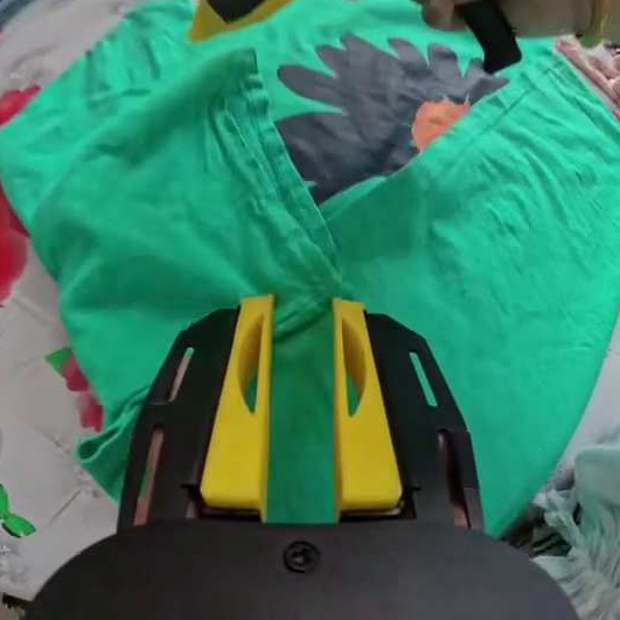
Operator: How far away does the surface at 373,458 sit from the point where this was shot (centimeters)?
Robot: 7.0 cm
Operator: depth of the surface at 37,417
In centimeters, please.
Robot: 16.4 cm
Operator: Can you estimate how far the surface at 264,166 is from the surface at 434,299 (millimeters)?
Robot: 149 mm
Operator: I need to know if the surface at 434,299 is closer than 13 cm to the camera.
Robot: no
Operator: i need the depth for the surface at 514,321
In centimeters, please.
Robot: 22.5 cm
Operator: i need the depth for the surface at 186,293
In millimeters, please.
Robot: 172 mm
